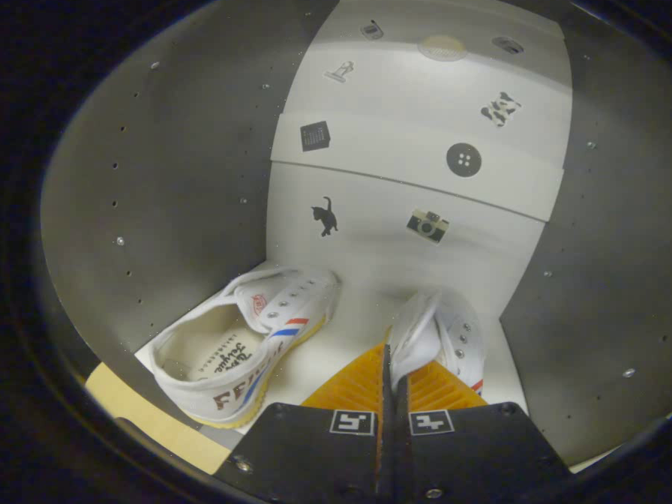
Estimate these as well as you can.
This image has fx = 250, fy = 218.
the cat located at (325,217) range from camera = 296mm
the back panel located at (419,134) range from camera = 224mm
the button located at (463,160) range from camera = 217mm
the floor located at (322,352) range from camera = 208mm
